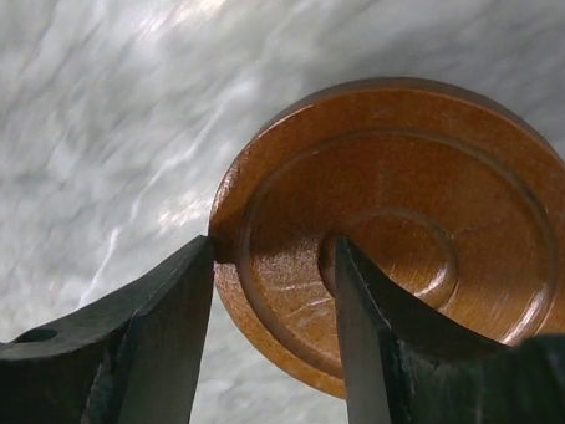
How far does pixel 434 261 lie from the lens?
0.459ft

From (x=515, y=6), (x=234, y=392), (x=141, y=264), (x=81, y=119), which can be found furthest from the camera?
(x=234, y=392)

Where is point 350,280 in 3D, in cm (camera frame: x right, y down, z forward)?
(1.5, 1.5, 10.9)

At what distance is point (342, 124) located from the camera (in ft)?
0.42

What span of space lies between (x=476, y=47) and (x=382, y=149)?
3.4 cm

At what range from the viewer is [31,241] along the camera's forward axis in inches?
7.34

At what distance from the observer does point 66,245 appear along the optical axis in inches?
7.21

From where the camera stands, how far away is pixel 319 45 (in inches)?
5.00

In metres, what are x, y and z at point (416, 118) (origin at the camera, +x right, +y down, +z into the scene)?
(0.033, -0.023, 0.121)

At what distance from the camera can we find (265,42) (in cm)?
13.0

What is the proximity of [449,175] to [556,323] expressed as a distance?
0.05 metres

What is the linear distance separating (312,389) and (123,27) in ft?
0.47

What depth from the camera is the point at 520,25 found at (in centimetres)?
11.3

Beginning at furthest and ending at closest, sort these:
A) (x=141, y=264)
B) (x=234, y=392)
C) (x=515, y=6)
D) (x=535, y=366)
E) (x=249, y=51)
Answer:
1. (x=234, y=392)
2. (x=141, y=264)
3. (x=249, y=51)
4. (x=515, y=6)
5. (x=535, y=366)

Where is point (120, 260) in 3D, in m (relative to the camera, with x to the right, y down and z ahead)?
(-0.059, 0.018, 0.180)

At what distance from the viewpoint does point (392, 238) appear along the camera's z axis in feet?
0.46

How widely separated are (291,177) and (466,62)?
0.05 meters

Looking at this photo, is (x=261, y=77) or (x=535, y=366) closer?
(x=535, y=366)

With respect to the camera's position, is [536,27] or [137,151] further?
[137,151]

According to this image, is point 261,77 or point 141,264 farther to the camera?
point 141,264

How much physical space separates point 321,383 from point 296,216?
6.3 centimetres

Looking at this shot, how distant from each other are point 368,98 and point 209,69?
0.153ft

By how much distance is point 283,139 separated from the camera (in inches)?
5.21
